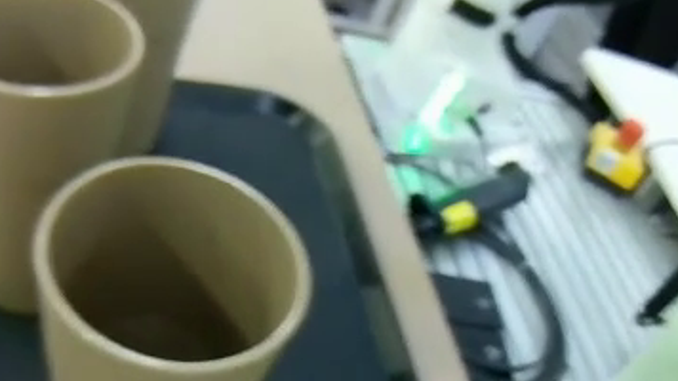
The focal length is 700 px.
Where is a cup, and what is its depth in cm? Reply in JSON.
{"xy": [176, 282], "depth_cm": 28.8}
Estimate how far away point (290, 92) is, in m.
0.563
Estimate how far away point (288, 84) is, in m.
0.567
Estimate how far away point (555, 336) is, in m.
0.703
